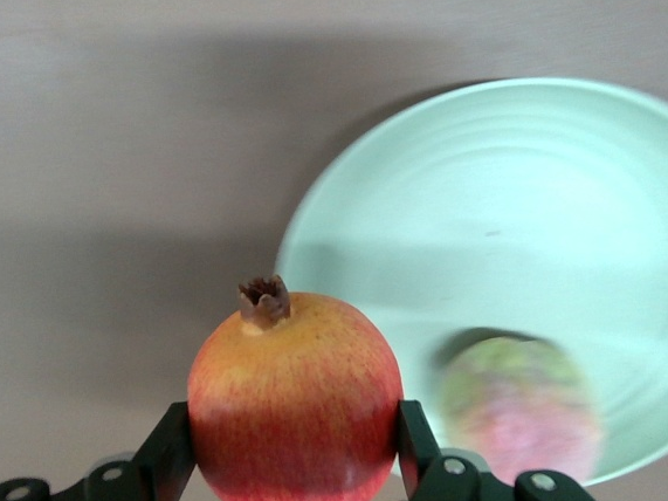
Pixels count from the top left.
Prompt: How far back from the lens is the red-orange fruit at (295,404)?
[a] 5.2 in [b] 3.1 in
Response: [a]

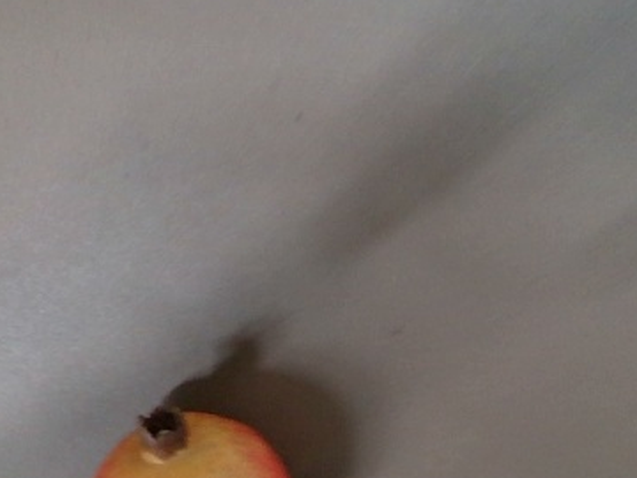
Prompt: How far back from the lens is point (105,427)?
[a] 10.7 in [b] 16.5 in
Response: [a]

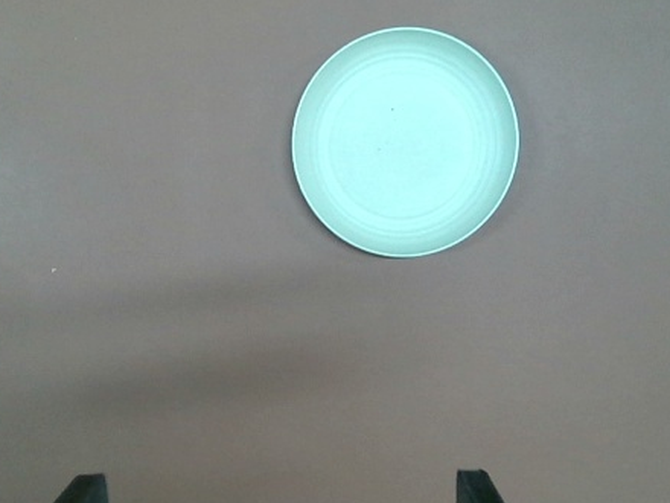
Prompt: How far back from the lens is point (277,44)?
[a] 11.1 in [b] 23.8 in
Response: [b]

